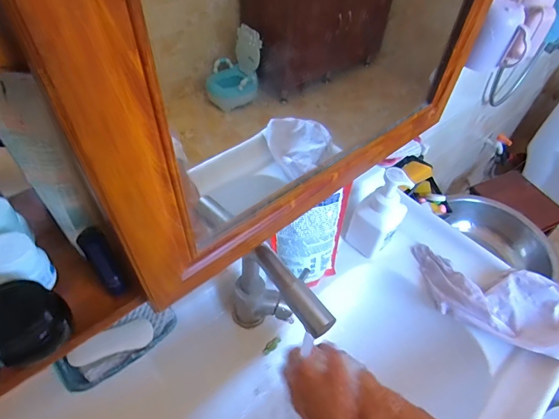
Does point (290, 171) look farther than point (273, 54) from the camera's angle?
No

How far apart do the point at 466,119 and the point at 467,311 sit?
0.818 m

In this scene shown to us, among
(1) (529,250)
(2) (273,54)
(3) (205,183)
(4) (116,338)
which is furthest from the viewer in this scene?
(2) (273,54)

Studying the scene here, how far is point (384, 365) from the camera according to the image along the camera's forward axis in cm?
64.4

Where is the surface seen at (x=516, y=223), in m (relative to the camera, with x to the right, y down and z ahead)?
(0.779, 0.045, 1.151)

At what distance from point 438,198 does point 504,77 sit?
0.468 meters

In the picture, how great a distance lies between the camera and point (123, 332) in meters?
0.441

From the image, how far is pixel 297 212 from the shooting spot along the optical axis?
0.392 m

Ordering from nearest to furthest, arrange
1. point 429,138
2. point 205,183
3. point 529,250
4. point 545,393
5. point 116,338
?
1. point 116,338
2. point 545,393
3. point 205,183
4. point 529,250
5. point 429,138

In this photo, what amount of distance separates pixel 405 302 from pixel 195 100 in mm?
2110

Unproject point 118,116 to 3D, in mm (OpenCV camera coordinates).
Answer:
(-79, -46, 184)

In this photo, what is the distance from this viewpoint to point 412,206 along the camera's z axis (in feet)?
2.395

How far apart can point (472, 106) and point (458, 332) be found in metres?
0.802

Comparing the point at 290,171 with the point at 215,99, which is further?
the point at 215,99

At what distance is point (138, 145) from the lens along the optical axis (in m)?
0.206

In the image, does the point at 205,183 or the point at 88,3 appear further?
the point at 205,183

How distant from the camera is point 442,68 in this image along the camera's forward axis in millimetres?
447

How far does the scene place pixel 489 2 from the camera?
0.398 meters

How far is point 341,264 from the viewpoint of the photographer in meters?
0.695

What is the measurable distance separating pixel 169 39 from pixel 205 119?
51.1cm

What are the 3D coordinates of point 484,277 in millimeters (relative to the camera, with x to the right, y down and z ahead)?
(371, 122, 636)

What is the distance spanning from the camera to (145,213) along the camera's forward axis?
0.236 metres

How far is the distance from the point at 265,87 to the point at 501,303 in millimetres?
2107
